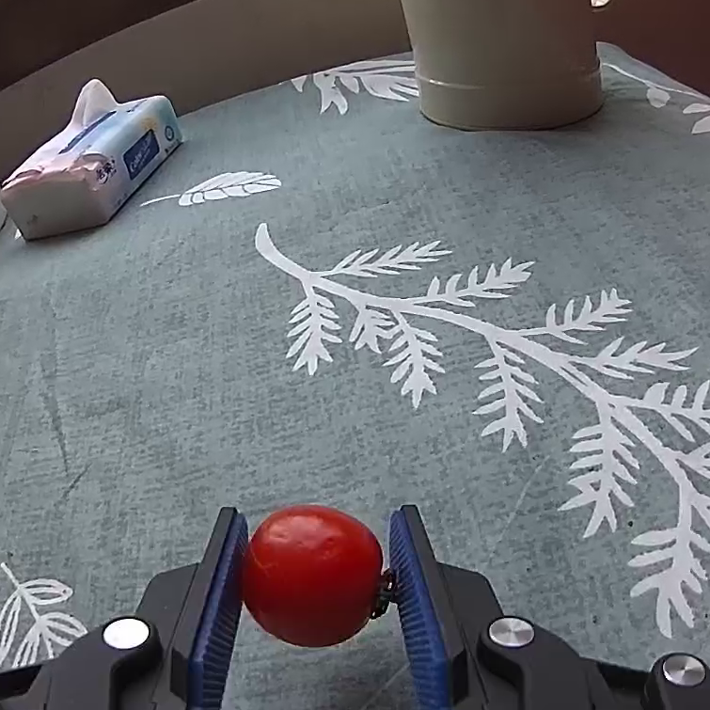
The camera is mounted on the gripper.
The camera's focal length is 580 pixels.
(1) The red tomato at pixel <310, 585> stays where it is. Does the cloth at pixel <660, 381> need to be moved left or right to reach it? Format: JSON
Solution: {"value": "left"}
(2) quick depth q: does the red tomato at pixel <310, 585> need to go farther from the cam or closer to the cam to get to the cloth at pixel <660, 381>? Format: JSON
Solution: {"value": "farther"}
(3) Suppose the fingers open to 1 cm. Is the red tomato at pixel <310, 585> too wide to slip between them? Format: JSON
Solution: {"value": true}
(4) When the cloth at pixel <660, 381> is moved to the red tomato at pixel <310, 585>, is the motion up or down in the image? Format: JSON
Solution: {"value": "down"}
